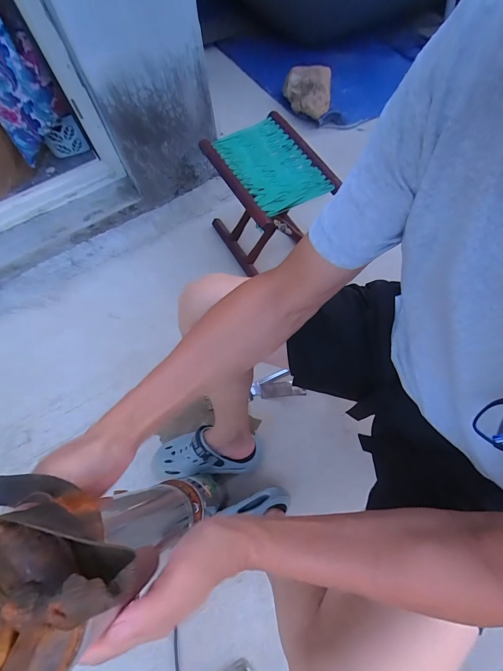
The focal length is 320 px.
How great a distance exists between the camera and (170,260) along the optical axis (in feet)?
3.62

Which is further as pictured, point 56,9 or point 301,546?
point 56,9

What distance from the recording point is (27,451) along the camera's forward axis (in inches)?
32.34

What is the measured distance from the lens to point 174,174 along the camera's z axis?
1.01 metres

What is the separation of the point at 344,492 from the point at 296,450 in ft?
0.49

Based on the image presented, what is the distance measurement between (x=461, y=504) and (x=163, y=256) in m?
1.03

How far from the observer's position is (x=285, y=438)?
2.739 feet

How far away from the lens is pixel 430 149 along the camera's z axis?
20.8cm

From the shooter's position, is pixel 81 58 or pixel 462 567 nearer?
pixel 462 567

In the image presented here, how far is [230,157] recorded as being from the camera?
815 millimetres

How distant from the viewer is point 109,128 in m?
0.81

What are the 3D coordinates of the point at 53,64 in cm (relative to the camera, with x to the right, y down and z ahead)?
(-46.9, -64.2, 74.8)

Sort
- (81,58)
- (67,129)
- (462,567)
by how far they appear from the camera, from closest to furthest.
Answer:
(462,567), (81,58), (67,129)

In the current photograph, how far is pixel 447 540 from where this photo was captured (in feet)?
0.89

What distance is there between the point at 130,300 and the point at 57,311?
0.22 metres

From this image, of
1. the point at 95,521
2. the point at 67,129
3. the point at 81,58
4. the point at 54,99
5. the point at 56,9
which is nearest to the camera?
the point at 95,521

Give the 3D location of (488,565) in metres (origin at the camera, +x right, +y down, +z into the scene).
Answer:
(0.188, 0.182, 0.250)

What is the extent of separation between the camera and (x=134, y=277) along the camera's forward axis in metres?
1.04

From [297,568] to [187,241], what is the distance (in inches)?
40.91

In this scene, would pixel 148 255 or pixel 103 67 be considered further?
pixel 148 255

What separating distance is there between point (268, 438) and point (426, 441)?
0.48 m

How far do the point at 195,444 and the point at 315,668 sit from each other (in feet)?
1.48

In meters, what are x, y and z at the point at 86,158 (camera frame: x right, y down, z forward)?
(-0.535, -0.576, 1.026)
